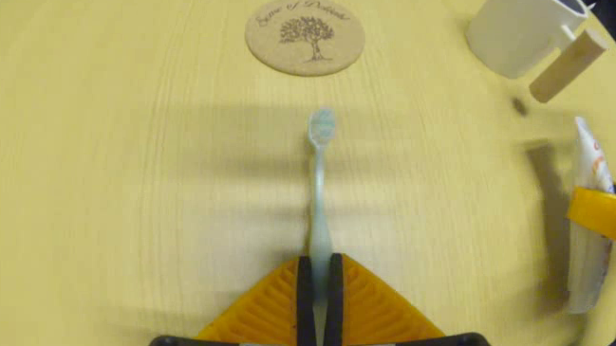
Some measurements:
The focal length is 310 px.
Which one is closer up, the point at (409, 105) or the point at (153, 243)?
Answer:
The point at (153, 243).
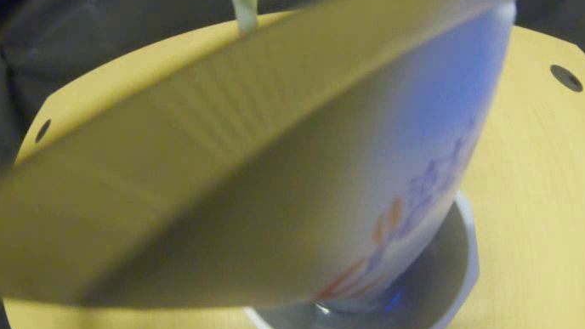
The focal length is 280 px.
Which one is closer up, the point at (441, 325) or the point at (482, 227)?
Answer:
The point at (441, 325).
